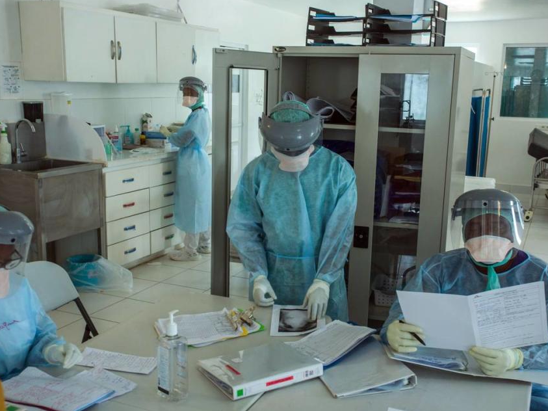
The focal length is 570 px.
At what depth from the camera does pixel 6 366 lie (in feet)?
5.19

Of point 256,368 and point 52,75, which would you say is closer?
point 256,368

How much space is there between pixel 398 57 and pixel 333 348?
150 centimetres

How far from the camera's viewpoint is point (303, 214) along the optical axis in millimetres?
2293

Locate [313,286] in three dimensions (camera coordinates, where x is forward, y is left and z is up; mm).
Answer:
(2103, -145, -297)

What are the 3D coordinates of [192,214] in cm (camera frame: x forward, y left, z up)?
(486, 69, -7)

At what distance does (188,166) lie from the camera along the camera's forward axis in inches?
190

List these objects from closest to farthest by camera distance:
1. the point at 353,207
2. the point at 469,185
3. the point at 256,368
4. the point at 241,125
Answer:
the point at 256,368
the point at 353,207
the point at 241,125
the point at 469,185

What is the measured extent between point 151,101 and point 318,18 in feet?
9.26

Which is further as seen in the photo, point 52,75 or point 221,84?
point 52,75

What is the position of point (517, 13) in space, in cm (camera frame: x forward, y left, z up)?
(726, -306, 242)

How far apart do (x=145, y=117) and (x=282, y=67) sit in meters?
2.61

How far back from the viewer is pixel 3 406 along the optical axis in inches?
41.1

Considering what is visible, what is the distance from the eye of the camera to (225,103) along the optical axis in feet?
8.34

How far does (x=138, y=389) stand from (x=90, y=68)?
323cm

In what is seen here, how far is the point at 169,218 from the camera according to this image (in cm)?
504

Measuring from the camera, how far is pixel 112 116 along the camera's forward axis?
4.90m

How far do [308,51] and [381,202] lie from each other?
830 millimetres

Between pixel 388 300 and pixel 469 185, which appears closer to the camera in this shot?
pixel 388 300

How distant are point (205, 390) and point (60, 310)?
2.64 meters

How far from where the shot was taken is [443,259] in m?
1.93

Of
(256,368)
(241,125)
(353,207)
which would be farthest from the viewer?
(241,125)

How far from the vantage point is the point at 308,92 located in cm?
331
